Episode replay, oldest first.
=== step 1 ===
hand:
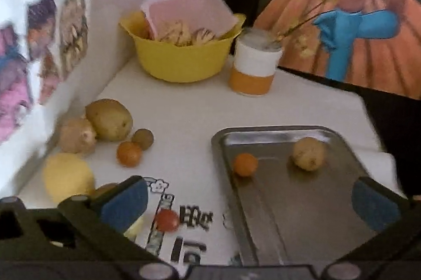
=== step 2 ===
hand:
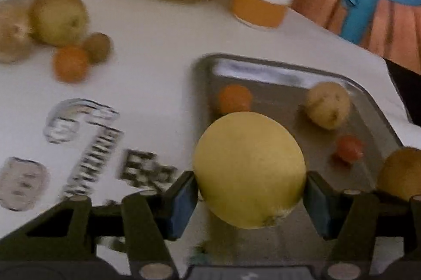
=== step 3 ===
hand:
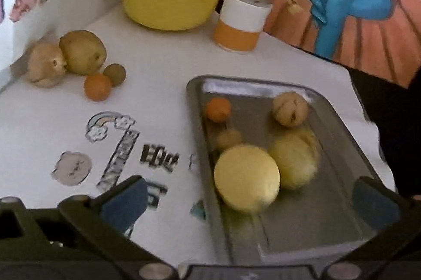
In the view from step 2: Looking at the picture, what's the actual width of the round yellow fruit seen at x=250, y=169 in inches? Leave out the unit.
1.8
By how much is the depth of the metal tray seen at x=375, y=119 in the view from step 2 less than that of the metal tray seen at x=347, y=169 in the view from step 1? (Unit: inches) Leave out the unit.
4.4
